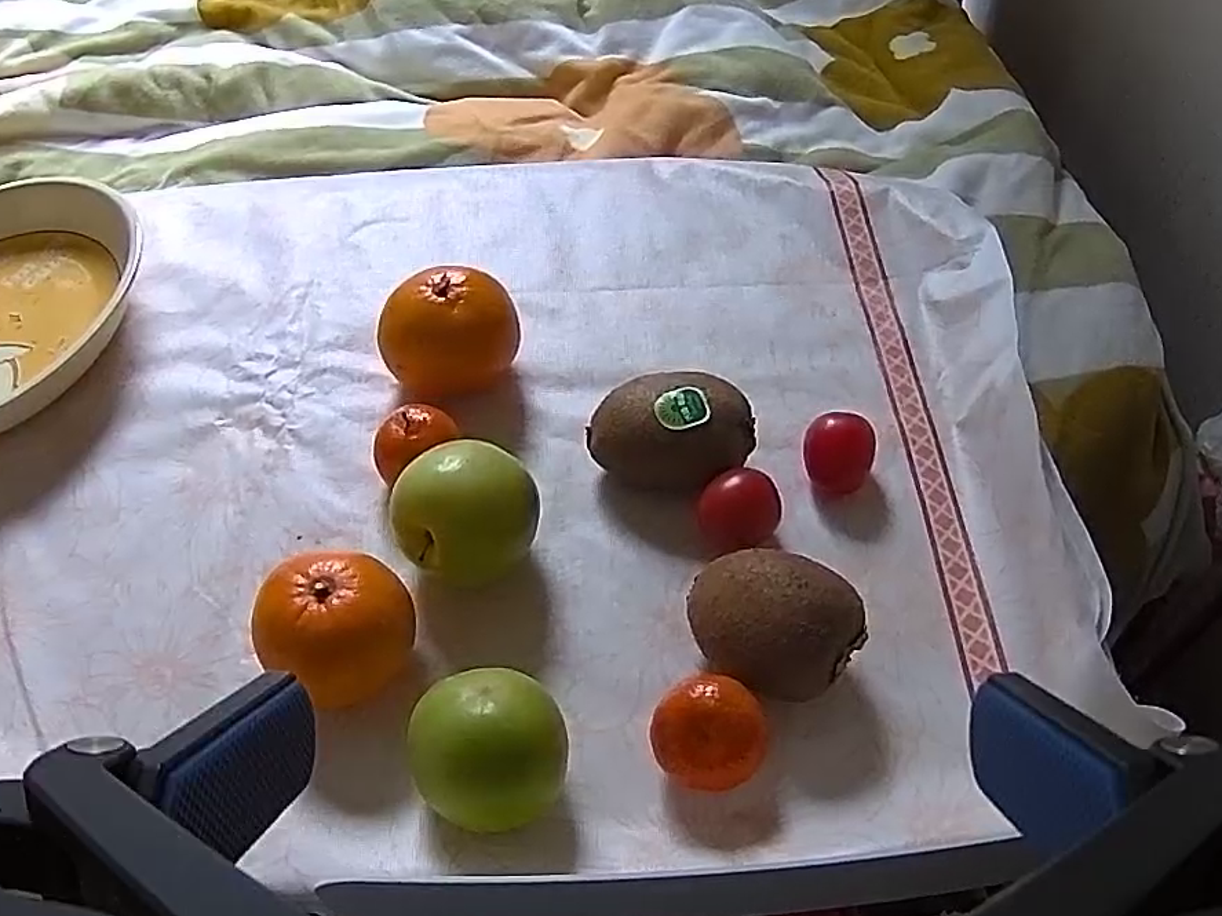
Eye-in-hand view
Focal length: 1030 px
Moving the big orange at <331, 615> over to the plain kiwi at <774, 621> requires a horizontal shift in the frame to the right.
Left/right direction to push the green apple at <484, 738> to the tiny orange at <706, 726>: right.
